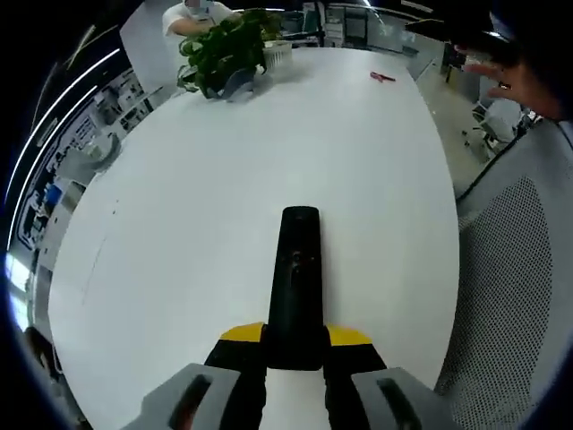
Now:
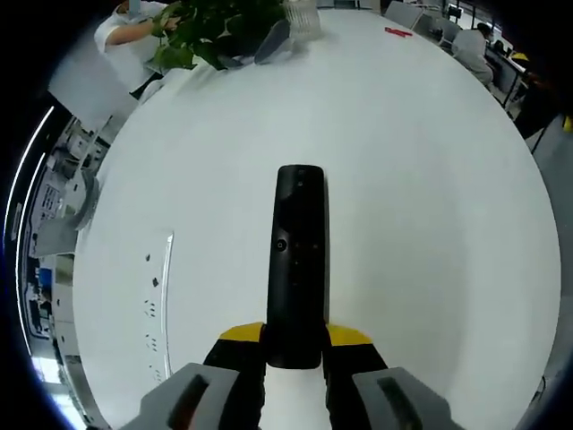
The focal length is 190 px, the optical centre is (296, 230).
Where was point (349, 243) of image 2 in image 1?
[168, 212]
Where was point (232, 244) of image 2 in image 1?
[143, 201]
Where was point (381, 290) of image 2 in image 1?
[164, 238]
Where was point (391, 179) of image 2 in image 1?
[204, 187]
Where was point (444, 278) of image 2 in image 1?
[190, 249]
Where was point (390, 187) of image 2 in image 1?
[200, 191]
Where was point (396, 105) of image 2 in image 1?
[261, 140]
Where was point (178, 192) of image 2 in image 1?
[144, 171]
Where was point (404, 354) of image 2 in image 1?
[155, 279]
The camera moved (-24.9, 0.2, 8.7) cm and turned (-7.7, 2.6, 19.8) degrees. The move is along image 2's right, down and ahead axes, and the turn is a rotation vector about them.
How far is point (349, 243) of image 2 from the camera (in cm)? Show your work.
Same point in image 1: (168, 212)
Lens distortion: too large to triangulate
Estimated depth ≈ 14.2 cm
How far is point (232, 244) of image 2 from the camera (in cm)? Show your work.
Same point in image 1: (143, 201)
Lens distortion: too large to triangulate
Estimated depth ≈ 16.2 cm
